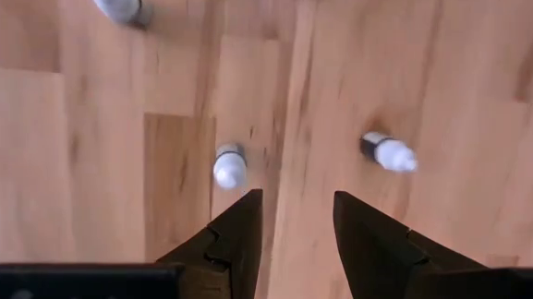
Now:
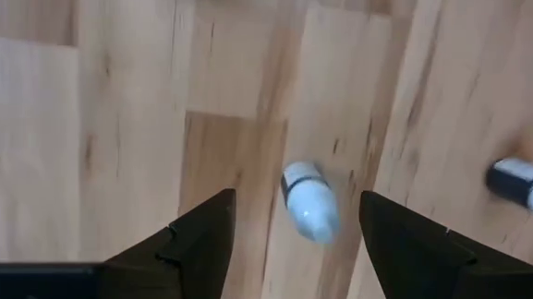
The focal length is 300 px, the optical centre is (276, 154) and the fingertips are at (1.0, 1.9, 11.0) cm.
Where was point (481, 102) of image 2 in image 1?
[349, 94]
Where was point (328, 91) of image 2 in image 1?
[242, 94]
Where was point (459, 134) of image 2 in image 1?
[336, 117]
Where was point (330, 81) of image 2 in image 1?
[242, 87]
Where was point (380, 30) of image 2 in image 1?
[272, 51]
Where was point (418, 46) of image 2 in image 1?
[300, 60]
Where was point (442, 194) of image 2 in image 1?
[330, 161]
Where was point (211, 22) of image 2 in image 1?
[155, 53]
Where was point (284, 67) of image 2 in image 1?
[209, 79]
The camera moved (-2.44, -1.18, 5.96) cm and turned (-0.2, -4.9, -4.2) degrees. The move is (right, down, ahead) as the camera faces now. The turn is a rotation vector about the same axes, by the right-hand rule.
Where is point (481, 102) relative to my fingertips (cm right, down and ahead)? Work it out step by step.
Match in image 1: (349, 94)
Lens distortion: small
Without the rotation = (349, 94) rotated by (0.2, 4.9, 4.2) degrees = (381, 98)
Shift in x = 381 - 481 = -100 px
Pixels from centre = 381 - 276 = 105 px
Depth = (focal length * move right - pixels from centre * move ahead) / shift = (300 * (-2.44) - 105 * 5.96) / (-100) = (-732 - 625.8) / (-100) = -1357.8 / (-100) = 13.6 cm
Right of the camera = (x - centre x) * depth / focal length = (481 - 276) * 13.6 / 300 = 9.3 cm
Down from the camera = (y - centre y) * depth / focal length = (102 - 154) * 13.6 / 300 = -2.4 cm
From the fingertips = (right, down, depth) - fingertips = (9.3, -2.4, 13.6) - (1.0, 1.9, 11.0) = (8.3, -4.3, 2.6) cm
Between the fingers? no
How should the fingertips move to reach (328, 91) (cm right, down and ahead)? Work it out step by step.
Match in image 1: (242, 94)
Lens distortion: small
Without the rotation = (242, 94) rotated by (0.2, 4.9, 4.2) degrees = (272, 92)
Shift in x = 272 - 328 = -56 px
Pixels from centre = 272 - 276 = -4 px
Depth = (focal length * move right - pixels from centre * move ahead) / shift = (300 * (-2.44) - (-4) * 5.96) / (-56) = (-732 - (-23.84)) / (-56) = -708.16 / (-56) = 12.6 cm
Right of the camera = (x - centre x) * depth / focal length = (328 - 276) * 12.6 / 300 = 2.2 cm
Down from the camera = (y - centre y) * depth / focal length = (91 - 154) * 12.6 / 300 = -2.6 cm
From the fingertips = (right, down, depth) - fingertips = (2.2, -2.6, 12.6) - (1.0, 1.9, 11.0) = (1.2, -4.5, 1.6) cm
Between the fingers? no
